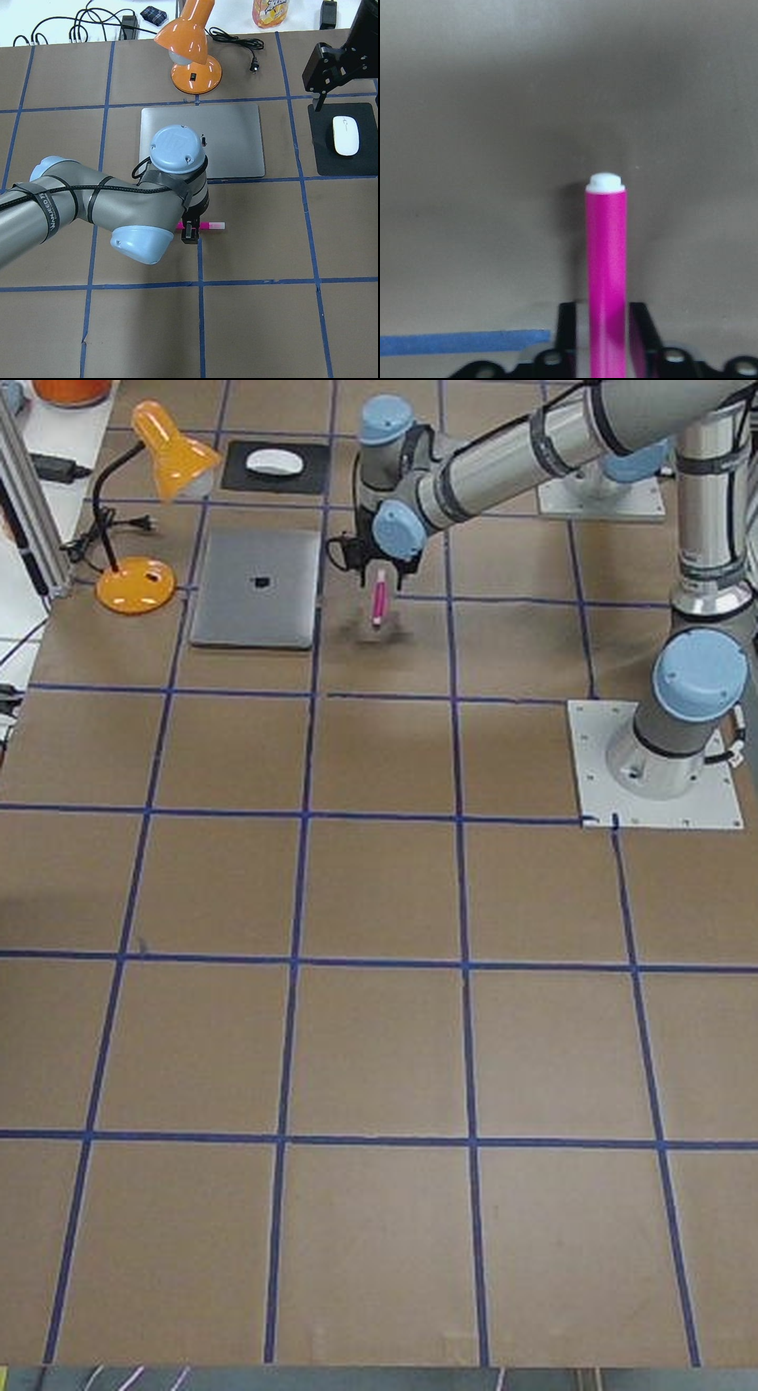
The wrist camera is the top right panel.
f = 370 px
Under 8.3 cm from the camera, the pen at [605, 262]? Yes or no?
no

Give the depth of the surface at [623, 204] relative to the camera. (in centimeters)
Its depth is about 14.2 cm.

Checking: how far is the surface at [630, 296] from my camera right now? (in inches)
Maybe 6.4 in.

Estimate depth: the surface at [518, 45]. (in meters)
Somewhere near 0.149 m.

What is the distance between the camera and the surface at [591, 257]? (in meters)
About 0.146 m.

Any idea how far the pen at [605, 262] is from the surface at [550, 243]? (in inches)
Looks like 1.2 in.

